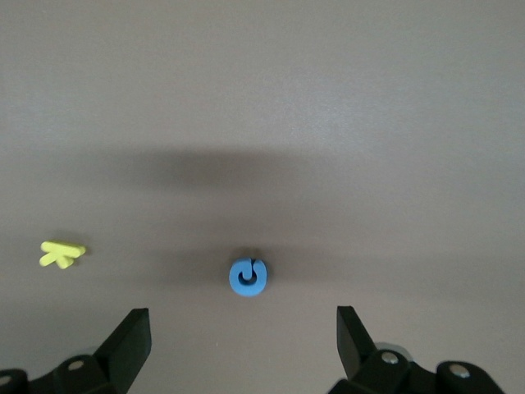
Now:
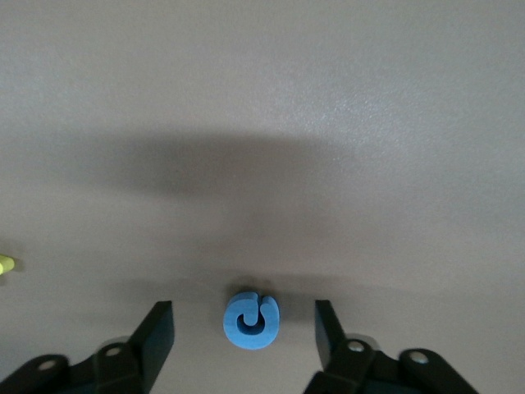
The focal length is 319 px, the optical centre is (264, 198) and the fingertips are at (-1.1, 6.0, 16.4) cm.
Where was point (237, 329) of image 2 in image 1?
[238, 282]
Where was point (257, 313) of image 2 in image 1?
[251, 270]
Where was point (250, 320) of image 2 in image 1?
[247, 276]
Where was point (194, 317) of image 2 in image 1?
[207, 273]
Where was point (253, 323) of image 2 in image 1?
[249, 278]
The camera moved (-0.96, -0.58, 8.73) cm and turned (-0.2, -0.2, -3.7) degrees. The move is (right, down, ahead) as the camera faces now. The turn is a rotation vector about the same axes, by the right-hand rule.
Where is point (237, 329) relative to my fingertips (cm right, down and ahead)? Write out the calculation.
Same point in image 1: (238, 282)
Lens distortion: small
Without the rotation = (238, 282) rotated by (0.2, 0.2, 3.7) degrees = (234, 279)
Disparity in y = 279 - 329 = -50 px
Pixels from centre = 279 - 198 = 81 px
Depth = (focal length * move down - pixels from centre * move ahead) / disparity = (319 * (-0.58) - 81 * 8.73) / (-50) = (-185.02 - 707.13) / (-50) = -892.15 / (-50) = 17.8 cm
Right of the camera = (x - centre x) * depth / focal length = (237 - 264) * 17.8 / 319 = -1.5 cm
Down from the camera = (y - centre y) * depth / focal length = (329 - 198) * 17.8 / 319 = 7.3 cm
From the fingertips = (right, down, depth) - fingertips = (-1.5, 7.3, 17.8) - (-1.1, 6.0, 16.4) = (-0.4, 1.3, 1.4) cm
Between the fingers? maybe
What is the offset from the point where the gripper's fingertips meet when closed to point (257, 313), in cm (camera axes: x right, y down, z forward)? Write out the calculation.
Same point in image 1: (251, 270)
Lens distortion: small
Without the rotation = (251, 270) rotated by (0.2, 0.2, 3.7) degrees = (248, 268)
Disparity in y = 268 - 313 = -45 px
Pixels from centre = 268 - 198 = 70 px
Depth = (focal length * move down - pixels from centre * move ahead) / disparity = (319 * (-0.58) - 70 * 8.73) / (-45) = (-185.02 - 611.1) / (-45) = -796.12 / (-45) = 17.7 cm
Right of the camera = (x - centre x) * depth / focal length = (257 - 264) * 17.7 / 319 = -0.4 cm
Down from the camera = (y - centre y) * depth / focal length = (313 - 198) * 17.7 / 319 = 6.4 cm
From the fingertips = (right, down, depth) - fingertips = (-0.4, 6.4, 17.7) - (-1.1, 6.0, 16.4) = (0.7, 0.4, 1.3) cm
Between the fingers? maybe
